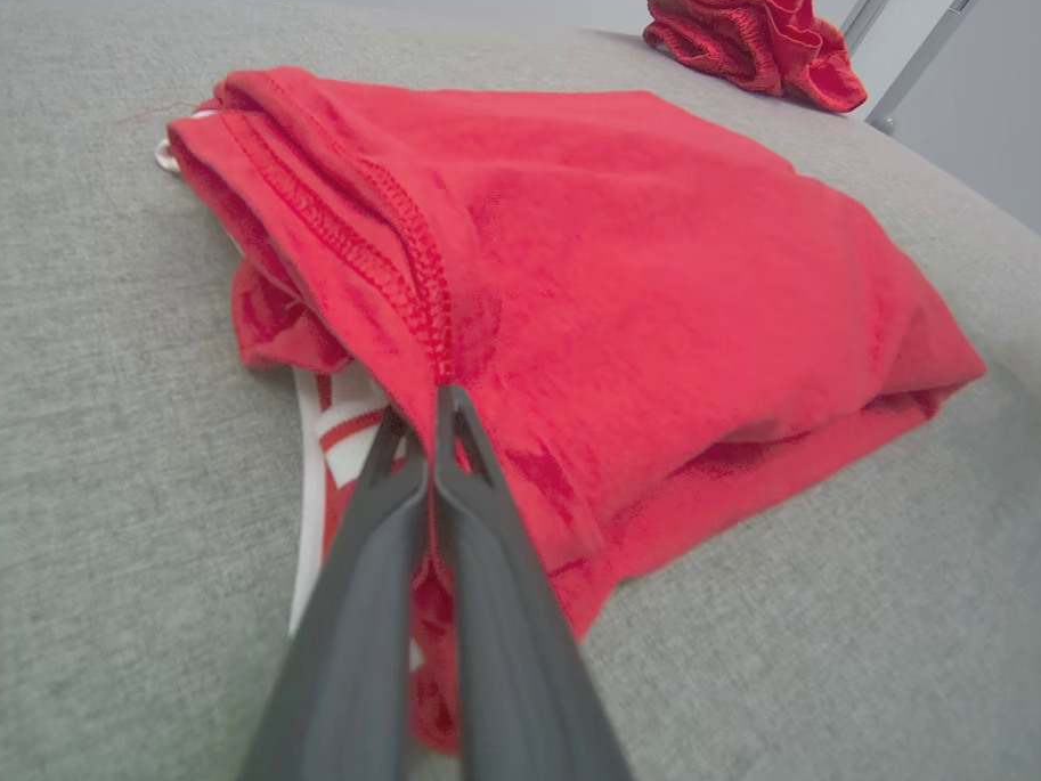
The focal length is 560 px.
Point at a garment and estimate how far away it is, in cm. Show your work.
Position in the image: (628, 233)
Endpoints: (412, 90), (697, 542)
Size in the image = sqrt((697 - 412)**2 + (542 - 90)**2) = 534 px
Actual size ~ 14.5 cm
Depth = focal length * actual size / size in the image = 560 * 14.5 / 534 = 15.2 cm
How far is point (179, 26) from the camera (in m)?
0.24
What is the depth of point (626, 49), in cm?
39.0
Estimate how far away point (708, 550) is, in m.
0.14
